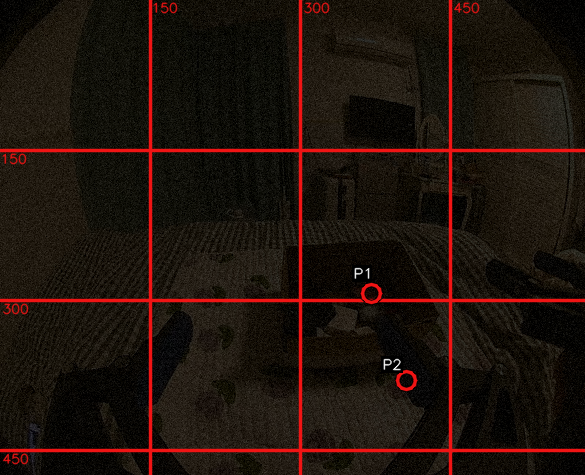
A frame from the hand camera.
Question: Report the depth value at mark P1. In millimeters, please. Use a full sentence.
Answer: Along the camera's viewing axis, mark P1 is 393 mm out.

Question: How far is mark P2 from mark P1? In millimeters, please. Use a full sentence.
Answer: Mark P1 lies at a distance from mark P2 of about 343 mm.

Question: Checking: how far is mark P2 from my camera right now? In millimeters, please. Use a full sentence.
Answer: The distance between the lens and mark P2 is 70 mm.

